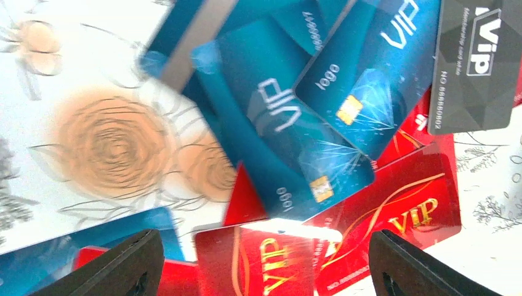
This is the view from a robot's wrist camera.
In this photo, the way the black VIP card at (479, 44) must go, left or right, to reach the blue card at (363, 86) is left.
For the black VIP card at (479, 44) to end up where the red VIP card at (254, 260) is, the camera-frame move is 108 mm left, 101 mm down and 5 mm back.
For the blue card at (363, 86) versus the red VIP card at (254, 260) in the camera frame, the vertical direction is up.
